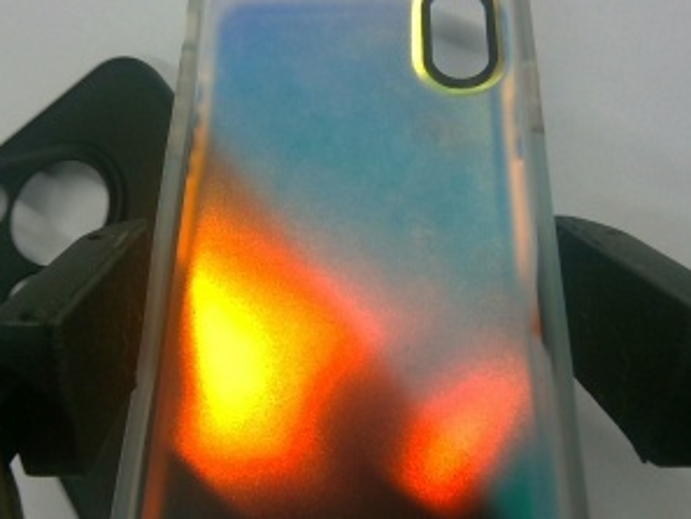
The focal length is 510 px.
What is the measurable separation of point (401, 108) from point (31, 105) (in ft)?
0.412

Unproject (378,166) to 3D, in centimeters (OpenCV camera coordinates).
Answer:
(0.5, -1.6, 8.8)

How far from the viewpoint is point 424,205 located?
87 mm

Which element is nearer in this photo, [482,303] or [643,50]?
[482,303]

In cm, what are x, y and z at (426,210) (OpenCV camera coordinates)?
(1.4, -0.8, 8.7)

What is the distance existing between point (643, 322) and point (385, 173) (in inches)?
1.77

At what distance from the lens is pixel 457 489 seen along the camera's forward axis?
2.98 inches

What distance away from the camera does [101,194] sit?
0.455 ft

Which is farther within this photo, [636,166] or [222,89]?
[636,166]

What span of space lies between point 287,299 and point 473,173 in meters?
0.038

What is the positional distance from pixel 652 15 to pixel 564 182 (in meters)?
0.050

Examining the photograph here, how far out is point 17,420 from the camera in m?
0.066

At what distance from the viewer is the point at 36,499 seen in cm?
11.4

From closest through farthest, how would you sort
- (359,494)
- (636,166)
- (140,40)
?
(359,494)
(636,166)
(140,40)

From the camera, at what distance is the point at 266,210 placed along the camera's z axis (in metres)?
0.086

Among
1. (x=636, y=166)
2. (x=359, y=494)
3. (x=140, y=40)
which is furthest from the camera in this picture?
(x=140, y=40)

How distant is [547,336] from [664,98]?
0.262 feet

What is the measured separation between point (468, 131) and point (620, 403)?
0.165 ft

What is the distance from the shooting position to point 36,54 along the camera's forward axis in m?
0.156

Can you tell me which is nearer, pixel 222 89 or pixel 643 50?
pixel 222 89

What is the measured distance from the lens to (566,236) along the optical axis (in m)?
0.089

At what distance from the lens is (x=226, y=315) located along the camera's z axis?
3.22 inches

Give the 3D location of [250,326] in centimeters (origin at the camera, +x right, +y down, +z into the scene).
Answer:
(-1.6, 1.1, 8.1)
